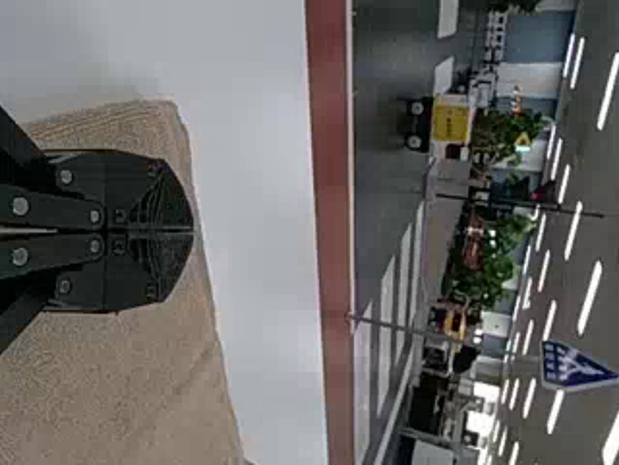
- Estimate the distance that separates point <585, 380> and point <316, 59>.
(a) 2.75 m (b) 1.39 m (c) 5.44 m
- (a) 2.75 m
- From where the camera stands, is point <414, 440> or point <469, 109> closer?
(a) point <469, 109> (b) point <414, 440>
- (a) point <469, 109>
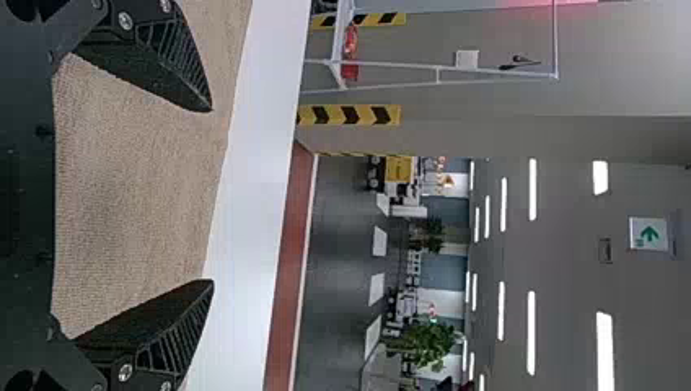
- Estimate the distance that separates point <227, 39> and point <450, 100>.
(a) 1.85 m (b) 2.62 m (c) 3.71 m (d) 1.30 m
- (a) 1.85 m
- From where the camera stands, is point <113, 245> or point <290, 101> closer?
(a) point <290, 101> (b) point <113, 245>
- (b) point <113, 245>
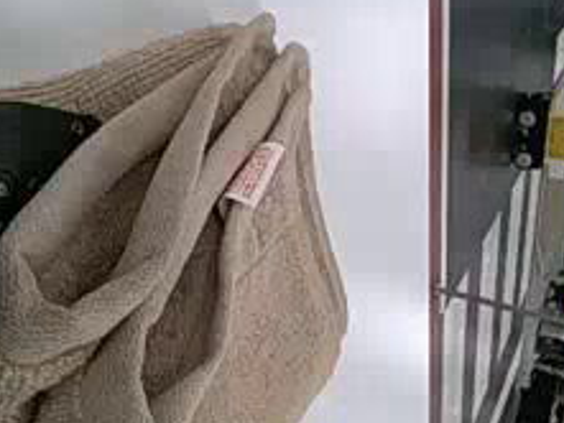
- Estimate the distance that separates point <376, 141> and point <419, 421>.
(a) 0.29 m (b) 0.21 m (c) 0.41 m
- (c) 0.41 m
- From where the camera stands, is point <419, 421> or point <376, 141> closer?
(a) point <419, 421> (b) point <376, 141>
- (b) point <376, 141>
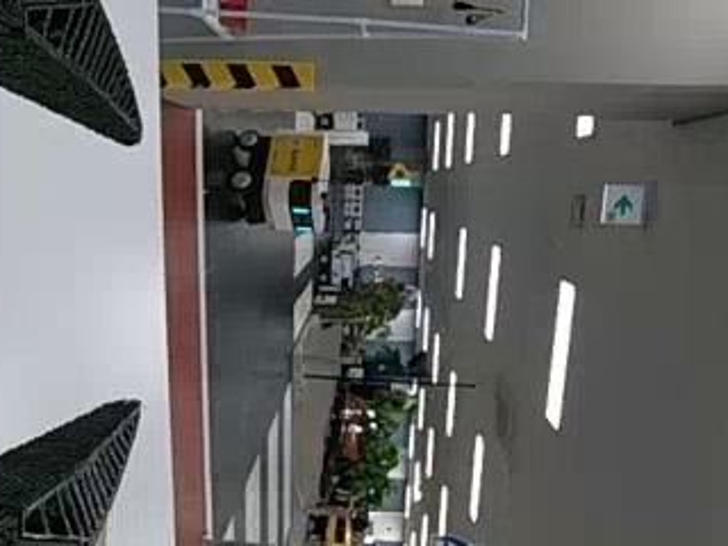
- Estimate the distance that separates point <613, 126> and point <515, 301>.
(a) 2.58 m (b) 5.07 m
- (a) 2.58 m
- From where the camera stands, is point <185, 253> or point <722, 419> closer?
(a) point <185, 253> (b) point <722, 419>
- (b) point <722, 419>
